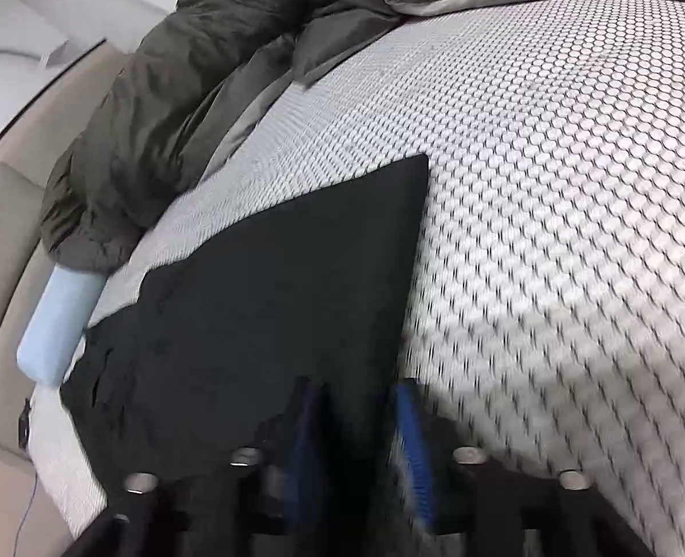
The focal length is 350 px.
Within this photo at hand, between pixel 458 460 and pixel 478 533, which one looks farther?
pixel 458 460

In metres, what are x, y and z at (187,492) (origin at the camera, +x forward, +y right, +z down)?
(0.063, -0.035, 0.048)

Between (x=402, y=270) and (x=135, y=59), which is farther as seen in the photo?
(x=135, y=59)

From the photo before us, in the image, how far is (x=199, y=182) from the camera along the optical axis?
2.084 ft

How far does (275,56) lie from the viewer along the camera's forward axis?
24.51 inches

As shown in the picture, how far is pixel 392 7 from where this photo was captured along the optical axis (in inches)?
18.88

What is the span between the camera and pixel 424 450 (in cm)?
7.8

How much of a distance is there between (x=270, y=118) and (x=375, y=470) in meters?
0.592

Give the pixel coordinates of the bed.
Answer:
(598, 194)

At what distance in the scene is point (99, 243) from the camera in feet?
2.467

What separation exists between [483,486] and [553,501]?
0.017 metres

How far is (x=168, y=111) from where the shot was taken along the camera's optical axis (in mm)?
581

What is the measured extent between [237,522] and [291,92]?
66.9 cm

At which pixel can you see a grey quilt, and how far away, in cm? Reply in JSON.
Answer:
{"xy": [236, 50], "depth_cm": 60.4}

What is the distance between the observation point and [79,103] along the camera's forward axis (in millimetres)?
1280

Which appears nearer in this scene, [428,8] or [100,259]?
[428,8]

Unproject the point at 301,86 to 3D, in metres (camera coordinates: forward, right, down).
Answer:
(0.579, -0.078, -0.354)

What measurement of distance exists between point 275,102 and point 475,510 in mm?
699

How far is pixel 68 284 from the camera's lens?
0.755 metres
